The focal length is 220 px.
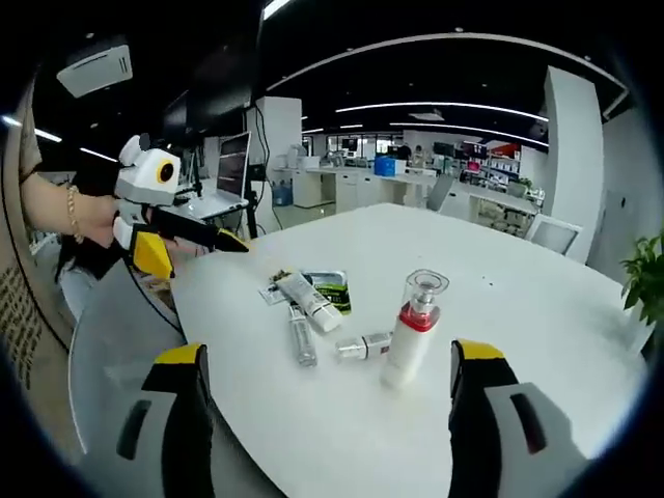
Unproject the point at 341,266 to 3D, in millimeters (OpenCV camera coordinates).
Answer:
(30, 46, 561)

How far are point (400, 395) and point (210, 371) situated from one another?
0.277 metres

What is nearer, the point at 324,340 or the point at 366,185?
the point at 324,340

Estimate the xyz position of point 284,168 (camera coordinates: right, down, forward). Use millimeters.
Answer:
(-867, -1532, 3935)

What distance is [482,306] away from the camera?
0.376 m

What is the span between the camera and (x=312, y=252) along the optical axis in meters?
0.639

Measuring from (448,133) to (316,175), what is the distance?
4.309m

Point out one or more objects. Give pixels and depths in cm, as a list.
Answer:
- red collar (417,320): 19.6 cm

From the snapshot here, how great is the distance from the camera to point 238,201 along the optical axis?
693 mm

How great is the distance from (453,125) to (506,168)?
1911 millimetres

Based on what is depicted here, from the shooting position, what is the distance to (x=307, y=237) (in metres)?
0.755

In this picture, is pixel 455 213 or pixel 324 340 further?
pixel 455 213

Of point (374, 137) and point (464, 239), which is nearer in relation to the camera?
point (464, 239)

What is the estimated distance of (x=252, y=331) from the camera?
1.140 feet

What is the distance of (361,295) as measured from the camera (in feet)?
1.465

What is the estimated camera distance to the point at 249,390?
23.8 centimetres

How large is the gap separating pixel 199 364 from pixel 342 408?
22.0cm

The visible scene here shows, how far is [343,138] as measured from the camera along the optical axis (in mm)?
5477
